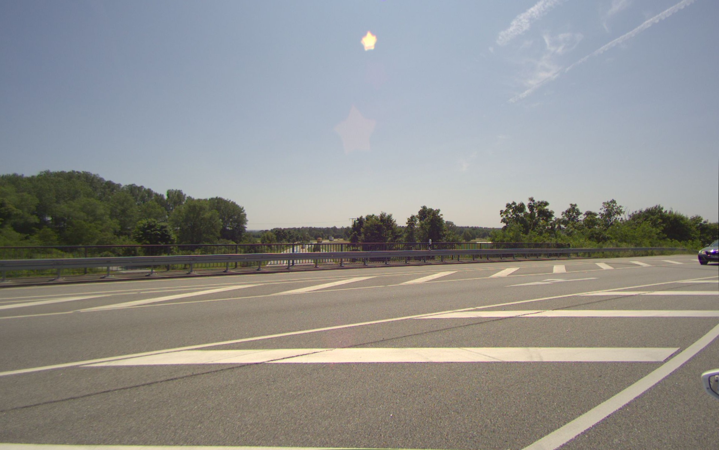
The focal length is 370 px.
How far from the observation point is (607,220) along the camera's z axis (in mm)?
44525

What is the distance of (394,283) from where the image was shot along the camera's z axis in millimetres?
10703

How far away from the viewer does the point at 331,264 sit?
16.6m

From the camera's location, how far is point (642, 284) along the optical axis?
10.3m

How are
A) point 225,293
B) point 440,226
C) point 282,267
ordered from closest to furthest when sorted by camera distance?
point 225,293 → point 282,267 → point 440,226

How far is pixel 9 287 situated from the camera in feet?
32.6

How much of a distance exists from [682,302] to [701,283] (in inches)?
163

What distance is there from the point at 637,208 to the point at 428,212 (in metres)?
33.5

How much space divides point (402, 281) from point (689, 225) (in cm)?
6867

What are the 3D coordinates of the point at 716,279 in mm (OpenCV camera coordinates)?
(10978, 1551, 11414)

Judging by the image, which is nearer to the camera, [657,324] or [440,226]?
[657,324]

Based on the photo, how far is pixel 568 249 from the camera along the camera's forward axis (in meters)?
30.7

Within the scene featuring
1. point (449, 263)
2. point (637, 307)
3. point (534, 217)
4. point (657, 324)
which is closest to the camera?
point (657, 324)

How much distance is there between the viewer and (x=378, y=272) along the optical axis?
1356 centimetres

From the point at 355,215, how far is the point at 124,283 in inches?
2026

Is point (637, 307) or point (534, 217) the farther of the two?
point (534, 217)

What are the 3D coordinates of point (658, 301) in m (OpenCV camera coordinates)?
(6.28, 1.50, 7.82)

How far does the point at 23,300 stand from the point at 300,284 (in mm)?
6188

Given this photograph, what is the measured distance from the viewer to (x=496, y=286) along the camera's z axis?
995cm

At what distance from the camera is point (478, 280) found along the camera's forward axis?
444 inches

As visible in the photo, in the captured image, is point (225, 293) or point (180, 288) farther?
point (180, 288)

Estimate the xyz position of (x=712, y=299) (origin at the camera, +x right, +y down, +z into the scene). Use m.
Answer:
(7.83, 1.53, 8.24)

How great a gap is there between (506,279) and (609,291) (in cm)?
312
